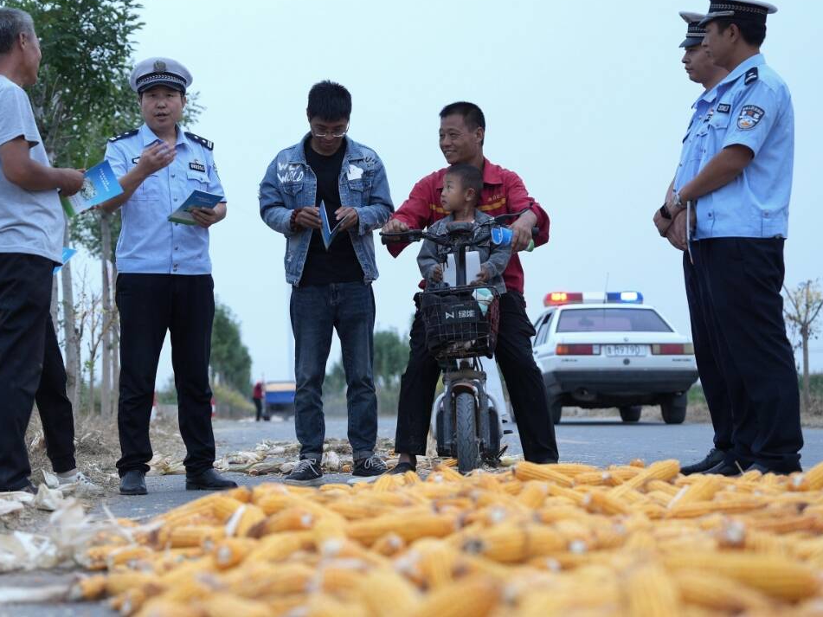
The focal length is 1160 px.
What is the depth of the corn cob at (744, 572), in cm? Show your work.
Opposite edges: (671, 553), (816, 592)
Actual size: about 35.2 cm
Apparent size = sqrt((816 - 671)^2 + (592 - 553)^2) = 150 px
Depth = focal length * actual size / apparent size = 1160 * 35.2 / 150 = 272.2 cm
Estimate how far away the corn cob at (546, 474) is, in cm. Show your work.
Opposite edges: (513, 470), (572, 479)
Actual size: about 25.8 cm
Apparent size = sqrt((572 - 513)^2 + (479 - 470)^2) = 60 px
Depth = focal length * actual size / apparent size = 1160 * 25.8 / 60 = 498.8 cm
